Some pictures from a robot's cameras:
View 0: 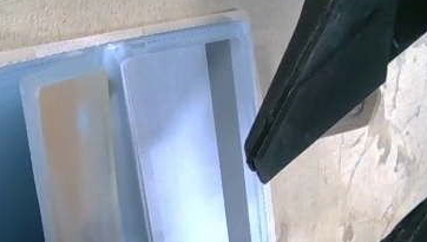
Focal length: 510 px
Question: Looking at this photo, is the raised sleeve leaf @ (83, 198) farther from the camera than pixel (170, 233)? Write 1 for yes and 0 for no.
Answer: 0

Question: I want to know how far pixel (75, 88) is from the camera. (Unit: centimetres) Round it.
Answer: 12

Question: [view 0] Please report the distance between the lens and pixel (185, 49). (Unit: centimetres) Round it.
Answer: 18

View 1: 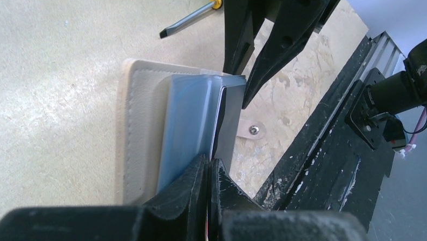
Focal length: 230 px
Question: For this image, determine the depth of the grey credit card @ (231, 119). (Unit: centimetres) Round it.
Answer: 17

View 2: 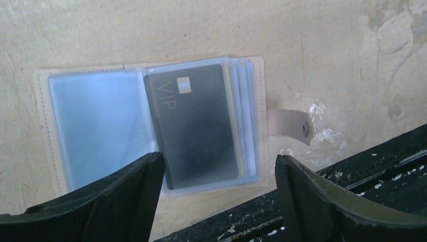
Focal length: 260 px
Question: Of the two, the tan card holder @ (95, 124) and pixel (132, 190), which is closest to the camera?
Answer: pixel (132, 190)

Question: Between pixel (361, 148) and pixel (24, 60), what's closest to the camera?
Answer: pixel (24, 60)

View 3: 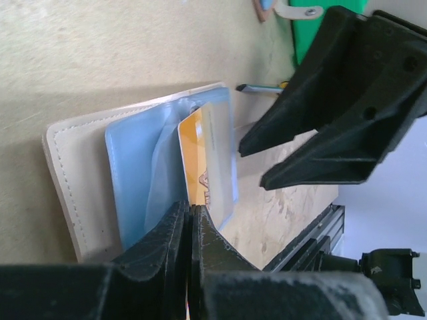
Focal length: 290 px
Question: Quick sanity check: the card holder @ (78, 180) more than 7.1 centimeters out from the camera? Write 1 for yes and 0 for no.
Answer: 1

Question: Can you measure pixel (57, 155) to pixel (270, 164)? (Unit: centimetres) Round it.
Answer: 25

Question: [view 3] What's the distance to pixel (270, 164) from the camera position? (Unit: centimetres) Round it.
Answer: 33

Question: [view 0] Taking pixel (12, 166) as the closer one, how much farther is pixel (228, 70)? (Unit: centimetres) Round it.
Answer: 6

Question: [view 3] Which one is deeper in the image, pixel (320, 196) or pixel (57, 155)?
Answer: pixel (320, 196)

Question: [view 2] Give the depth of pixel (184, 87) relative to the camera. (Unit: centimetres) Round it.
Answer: 18

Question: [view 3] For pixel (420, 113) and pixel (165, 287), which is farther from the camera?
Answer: pixel (420, 113)

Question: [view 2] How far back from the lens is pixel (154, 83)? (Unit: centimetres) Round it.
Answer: 18

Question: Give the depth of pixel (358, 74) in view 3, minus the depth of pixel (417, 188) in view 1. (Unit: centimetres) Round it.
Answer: -17

